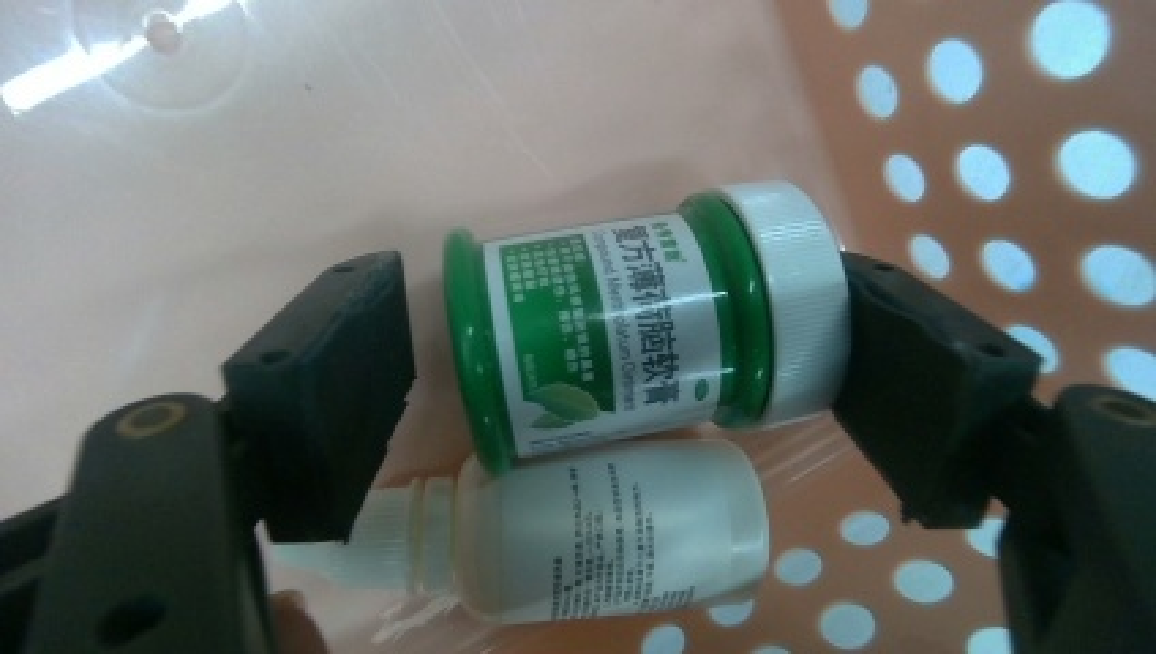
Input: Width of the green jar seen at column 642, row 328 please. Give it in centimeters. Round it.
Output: 3
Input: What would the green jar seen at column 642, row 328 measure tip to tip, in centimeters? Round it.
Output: 5
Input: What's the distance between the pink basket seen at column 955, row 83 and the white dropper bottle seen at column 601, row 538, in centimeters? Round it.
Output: 8
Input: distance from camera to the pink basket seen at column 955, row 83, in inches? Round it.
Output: 3
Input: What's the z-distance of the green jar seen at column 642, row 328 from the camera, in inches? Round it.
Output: 3
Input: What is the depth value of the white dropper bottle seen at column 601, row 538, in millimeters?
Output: 96
